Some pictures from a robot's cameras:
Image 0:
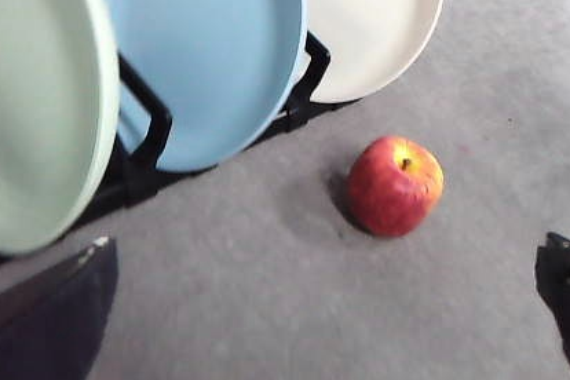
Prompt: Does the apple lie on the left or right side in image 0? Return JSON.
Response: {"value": "right"}

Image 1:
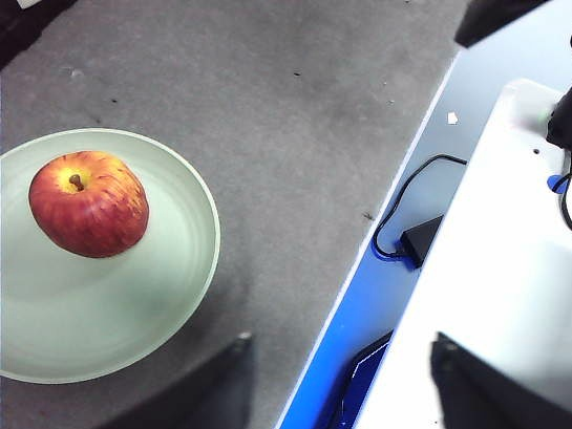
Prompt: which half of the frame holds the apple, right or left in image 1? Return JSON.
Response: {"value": "left"}

